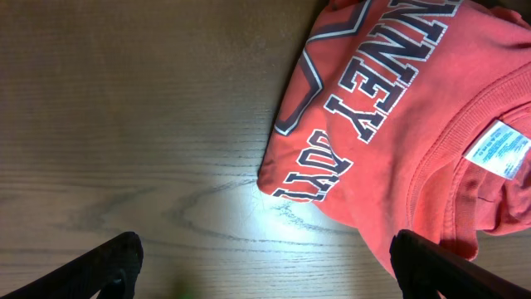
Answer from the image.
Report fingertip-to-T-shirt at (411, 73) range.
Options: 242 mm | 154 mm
154 mm
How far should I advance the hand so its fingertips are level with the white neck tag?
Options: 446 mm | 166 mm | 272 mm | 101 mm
101 mm
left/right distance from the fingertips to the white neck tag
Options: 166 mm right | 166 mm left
166 mm right
